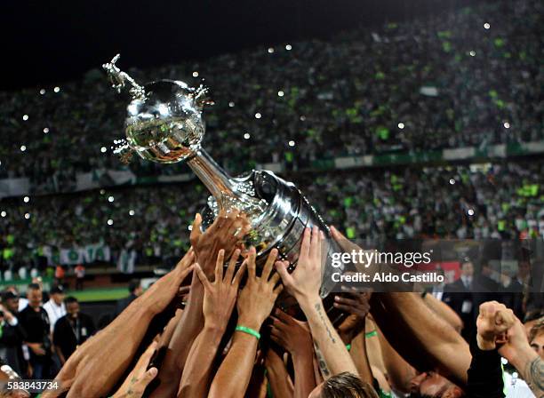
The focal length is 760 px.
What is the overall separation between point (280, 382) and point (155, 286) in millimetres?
373

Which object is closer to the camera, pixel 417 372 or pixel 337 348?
pixel 337 348

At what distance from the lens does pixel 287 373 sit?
71.3 inches

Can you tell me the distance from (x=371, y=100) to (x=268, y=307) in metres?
17.7

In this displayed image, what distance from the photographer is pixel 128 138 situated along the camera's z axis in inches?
63.4

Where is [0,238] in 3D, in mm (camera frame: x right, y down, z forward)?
(-6652, 969, 18625)

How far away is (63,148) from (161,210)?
3.61 metres

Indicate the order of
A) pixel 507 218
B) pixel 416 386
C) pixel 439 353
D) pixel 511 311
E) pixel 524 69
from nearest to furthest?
pixel 511 311, pixel 439 353, pixel 416 386, pixel 507 218, pixel 524 69

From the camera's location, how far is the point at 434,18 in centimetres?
2075

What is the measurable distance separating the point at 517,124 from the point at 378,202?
3.52 m

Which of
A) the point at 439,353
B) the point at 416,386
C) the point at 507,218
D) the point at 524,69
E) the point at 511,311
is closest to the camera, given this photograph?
the point at 511,311

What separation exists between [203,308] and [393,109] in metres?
17.2

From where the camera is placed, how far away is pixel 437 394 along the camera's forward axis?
82.0 inches

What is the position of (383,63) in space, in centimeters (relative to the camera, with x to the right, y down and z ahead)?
(290, -352, 1977)

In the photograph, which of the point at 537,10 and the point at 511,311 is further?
the point at 537,10

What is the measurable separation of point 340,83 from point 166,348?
18.4 metres

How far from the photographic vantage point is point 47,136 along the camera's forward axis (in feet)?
69.9

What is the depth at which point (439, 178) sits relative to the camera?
16.6 m

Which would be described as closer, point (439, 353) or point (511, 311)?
point (511, 311)

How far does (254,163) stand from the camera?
59.7 feet

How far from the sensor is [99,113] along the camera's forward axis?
69.4 feet

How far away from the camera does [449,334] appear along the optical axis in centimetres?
180

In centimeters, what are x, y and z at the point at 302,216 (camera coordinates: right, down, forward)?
(7, 4, 173)
